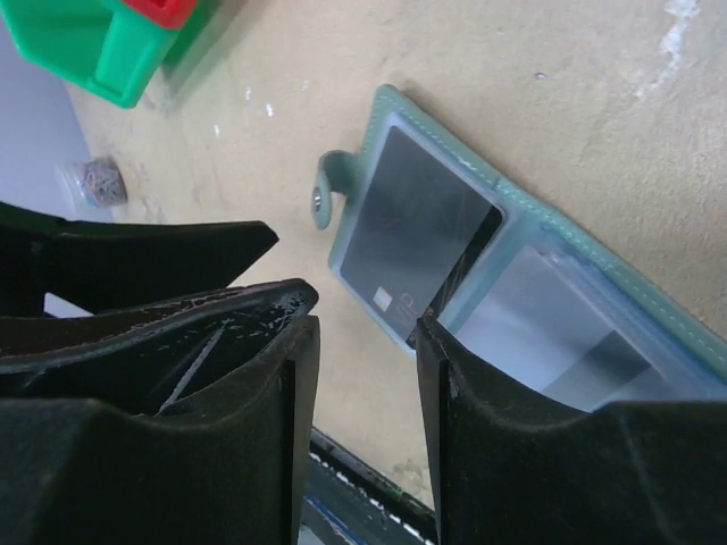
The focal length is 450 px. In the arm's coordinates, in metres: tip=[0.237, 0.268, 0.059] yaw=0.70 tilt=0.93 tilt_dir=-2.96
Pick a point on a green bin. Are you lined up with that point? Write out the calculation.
Green bin: at (122, 44)
Where the gripper would land if lowered straight down: (445, 287)
Error right in the picture: about -0.208 m
Error up in the picture: about 0.085 m
Picture right, in the arm's axes = (cos(yaw), sin(yaw)) = (cos(0.70), sin(0.70)) = (0.765, 0.644)
Picture up, in the arm's axes = (-sin(yaw), cos(yaw)) = (-0.644, 0.765)
Move = error right * picture right + error up * picture up = -0.208 * (0.765, 0.644) + 0.085 * (-0.644, 0.765) = (-0.214, -0.069) m
New position = tip + move = (0.237, 0.268) + (-0.214, -0.069) = (0.023, 0.199) m
Distance to move = sqrt((-0.214)^2 + (-0.069)^2) = 0.225 m
Lined up (within 0.02 m)? 0.225 >= 0.02, so no
